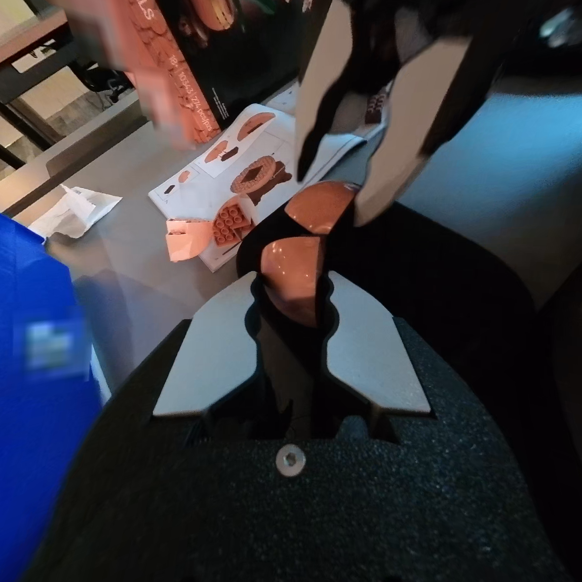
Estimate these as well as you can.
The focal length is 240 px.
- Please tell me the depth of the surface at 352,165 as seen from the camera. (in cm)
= 22.9
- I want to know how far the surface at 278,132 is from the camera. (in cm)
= 27.8
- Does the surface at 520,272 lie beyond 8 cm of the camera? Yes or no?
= yes
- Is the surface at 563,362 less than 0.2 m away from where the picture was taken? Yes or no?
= yes
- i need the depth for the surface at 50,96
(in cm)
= 291.9
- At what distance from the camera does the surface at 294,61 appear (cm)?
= 33.4
